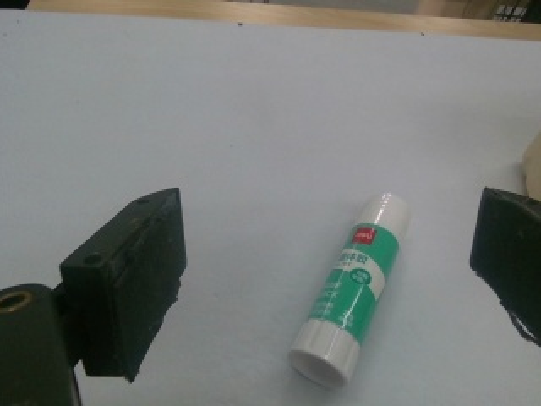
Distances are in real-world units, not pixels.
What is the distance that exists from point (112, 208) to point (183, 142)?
63 millimetres

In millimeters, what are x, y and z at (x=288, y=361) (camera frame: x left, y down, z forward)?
(-8, 66, 152)

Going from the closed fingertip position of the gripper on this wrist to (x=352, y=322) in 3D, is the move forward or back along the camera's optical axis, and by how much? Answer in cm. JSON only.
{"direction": "forward", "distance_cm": 2.9}

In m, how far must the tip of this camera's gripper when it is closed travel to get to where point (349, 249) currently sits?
0.06

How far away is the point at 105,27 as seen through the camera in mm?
315

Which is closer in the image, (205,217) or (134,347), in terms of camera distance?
(134,347)

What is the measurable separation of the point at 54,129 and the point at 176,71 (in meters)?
0.10

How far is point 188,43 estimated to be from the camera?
315 millimetres

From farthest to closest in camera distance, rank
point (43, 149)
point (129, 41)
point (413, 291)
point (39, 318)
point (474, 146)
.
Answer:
point (129, 41), point (474, 146), point (43, 149), point (413, 291), point (39, 318)

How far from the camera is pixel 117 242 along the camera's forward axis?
7.0cm

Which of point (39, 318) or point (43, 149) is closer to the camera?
point (39, 318)

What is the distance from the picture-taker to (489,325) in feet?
0.57

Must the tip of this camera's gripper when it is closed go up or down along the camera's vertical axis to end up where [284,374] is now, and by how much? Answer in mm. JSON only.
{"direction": "down", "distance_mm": 63}

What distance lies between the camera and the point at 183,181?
0.692 ft

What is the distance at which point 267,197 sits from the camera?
8.29 inches

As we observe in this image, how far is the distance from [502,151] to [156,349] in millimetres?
272

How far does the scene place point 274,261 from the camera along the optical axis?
18.3 centimetres

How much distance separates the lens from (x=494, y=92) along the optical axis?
328 millimetres

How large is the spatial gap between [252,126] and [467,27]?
0.40 metres

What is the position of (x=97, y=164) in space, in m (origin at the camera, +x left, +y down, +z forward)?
(0.098, -0.022, 0.212)

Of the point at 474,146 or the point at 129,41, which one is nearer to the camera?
the point at 474,146

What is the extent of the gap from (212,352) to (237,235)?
2.35 inches

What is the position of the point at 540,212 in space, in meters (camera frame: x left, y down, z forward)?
(-0.059, 0.002, 0.077)

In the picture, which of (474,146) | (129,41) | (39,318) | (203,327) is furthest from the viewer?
(129,41)

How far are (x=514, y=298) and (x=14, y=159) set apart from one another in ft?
0.78

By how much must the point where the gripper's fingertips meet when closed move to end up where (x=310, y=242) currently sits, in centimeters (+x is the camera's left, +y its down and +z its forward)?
(-0.5, 1.5, 8.1)

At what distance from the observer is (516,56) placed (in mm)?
387
